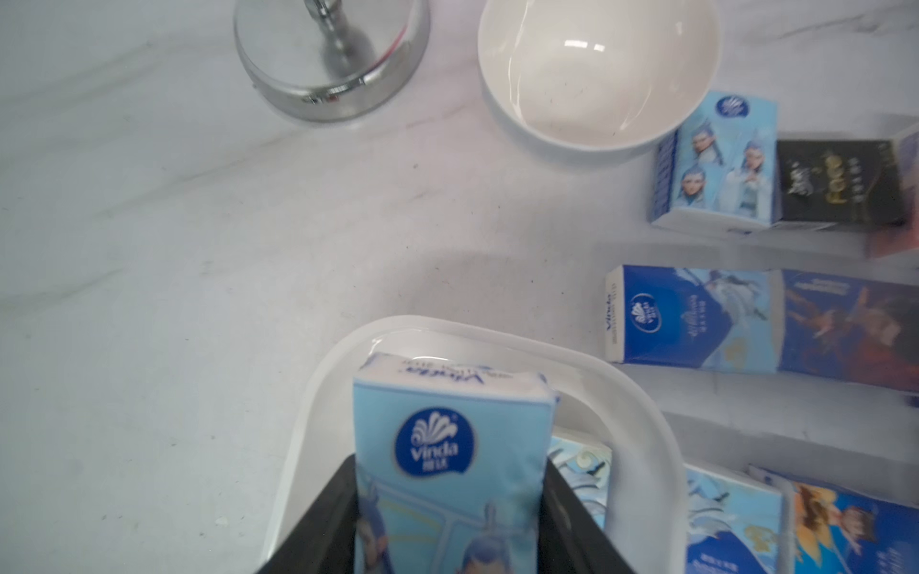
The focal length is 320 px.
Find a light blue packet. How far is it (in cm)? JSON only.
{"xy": [447, 412], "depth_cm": 7.1}
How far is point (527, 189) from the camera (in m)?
0.220
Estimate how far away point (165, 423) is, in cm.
21.2
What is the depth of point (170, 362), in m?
0.219
